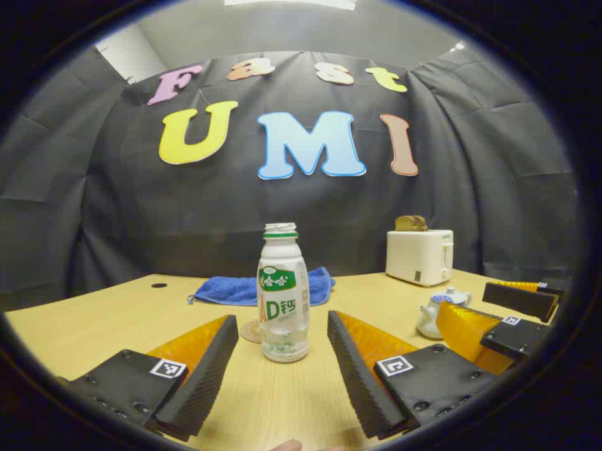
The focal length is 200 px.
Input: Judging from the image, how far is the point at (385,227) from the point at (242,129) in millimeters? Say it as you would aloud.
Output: six hundred sixty-five millimetres
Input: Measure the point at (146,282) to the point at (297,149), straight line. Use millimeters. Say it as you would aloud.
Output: seven hundred seventy-four millimetres
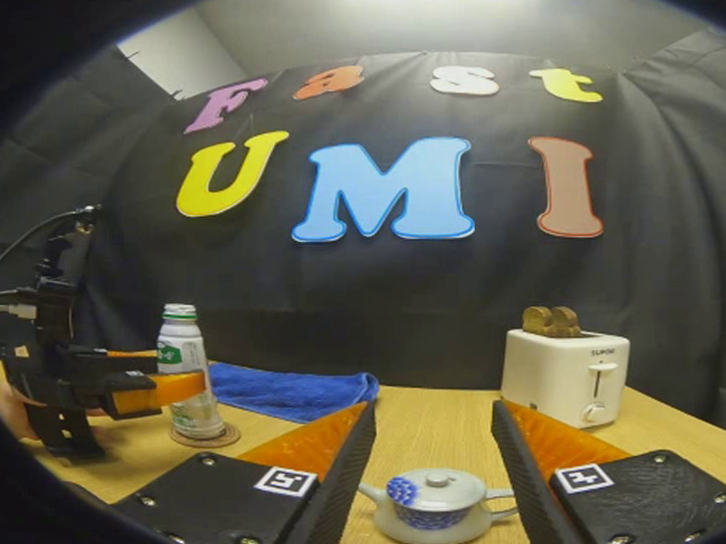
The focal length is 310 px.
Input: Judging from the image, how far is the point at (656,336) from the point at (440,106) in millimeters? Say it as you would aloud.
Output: seven hundred eighty-five millimetres
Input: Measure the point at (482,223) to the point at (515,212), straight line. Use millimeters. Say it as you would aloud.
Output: seventy-six millimetres
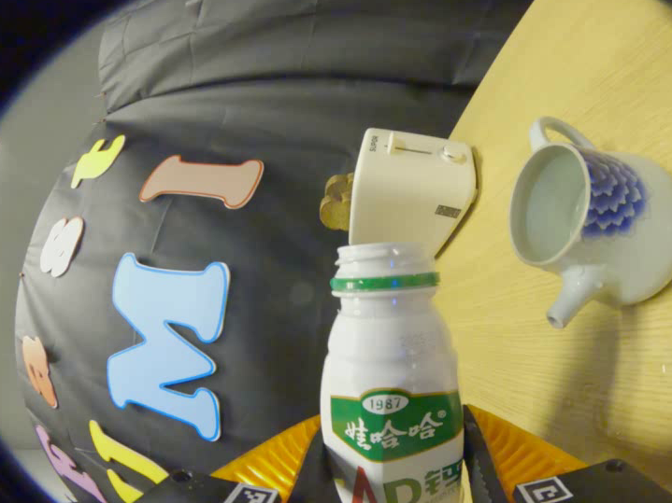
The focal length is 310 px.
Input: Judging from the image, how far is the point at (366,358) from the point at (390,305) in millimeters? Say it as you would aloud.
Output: twenty-one millimetres
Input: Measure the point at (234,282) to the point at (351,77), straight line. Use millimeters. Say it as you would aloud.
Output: six hundred forty-nine millimetres
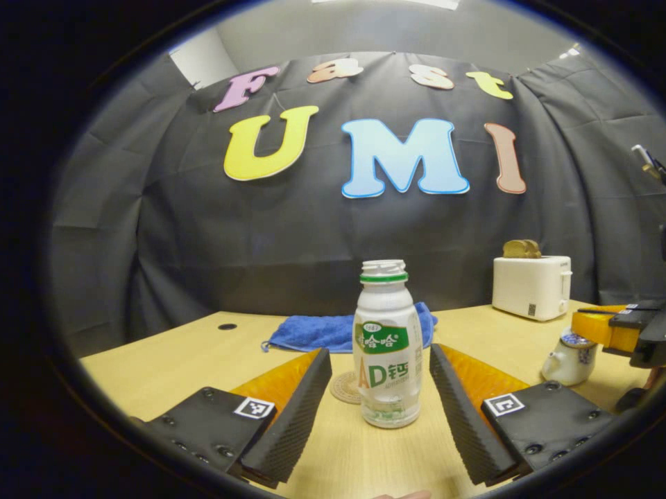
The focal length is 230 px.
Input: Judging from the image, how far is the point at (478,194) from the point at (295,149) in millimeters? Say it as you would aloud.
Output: five hundred ninety-two millimetres
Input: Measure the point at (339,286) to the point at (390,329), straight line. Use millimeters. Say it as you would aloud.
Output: four hundred seventy-one millimetres
